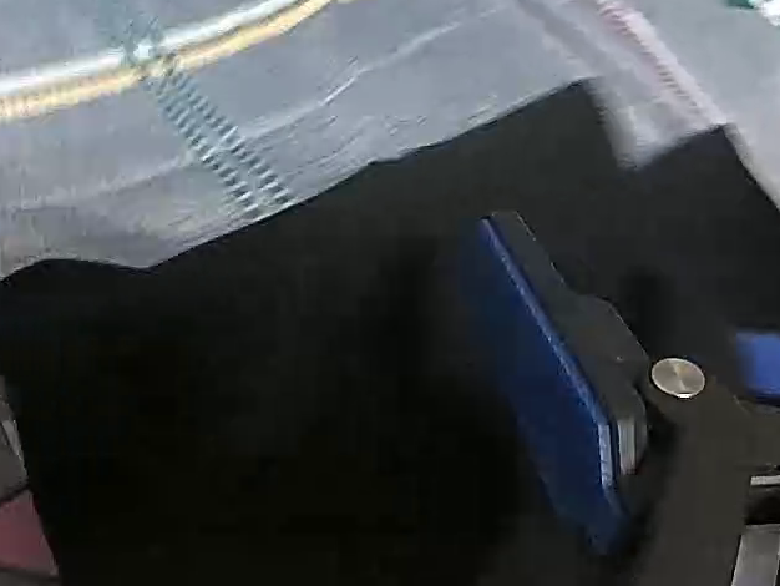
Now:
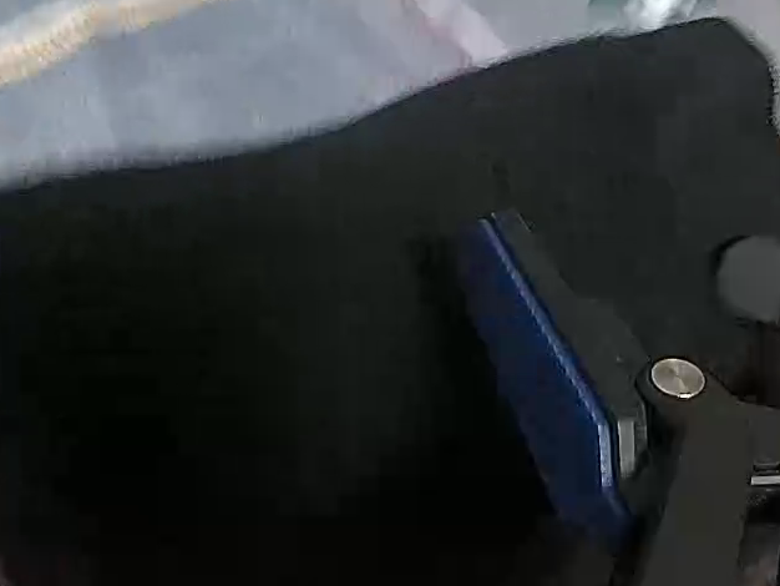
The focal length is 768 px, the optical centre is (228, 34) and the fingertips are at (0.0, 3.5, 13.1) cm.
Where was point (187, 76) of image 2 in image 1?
[419, 43]
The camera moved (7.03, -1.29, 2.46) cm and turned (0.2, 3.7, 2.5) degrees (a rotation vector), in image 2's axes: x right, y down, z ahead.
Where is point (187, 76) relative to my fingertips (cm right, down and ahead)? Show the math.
Same point in image 1: (419, 43)
Lens distortion: small
Without the rotation = (419, 43) rotated by (-0.2, -3.7, -2.5) degrees = (367, 38)
Parallax in x = 367 − 187 = 180 px
Pixels from centre = 367 − 228 = 139 px
Depth = (focal length × move right − pixels from centre × move ahead) ÷ parallax = (768 × 7.03 − 139 × 2.46) ÷ 180 = (5399.04 − 341.94) ÷ 180 = 5057.1 ÷ 180 = 28.1 cm
Right of the camera = (x − centre x) × depth ÷ focal length = (187 − 228) × 28.1 ÷ 768 = -1.5 cm
Down from the camera = (y − centre y) × depth ÷ focal length = (76 − 34) × 28.1 ÷ 768 = 1.5 cm
Offset = (right, down, depth) − fingertips = (-1.5, 1.5, 28.1) − (0.0, 3.5, 13.1) = (-1.5, -2.0, 15.0) cm
Is that point where the fingertips would close? no
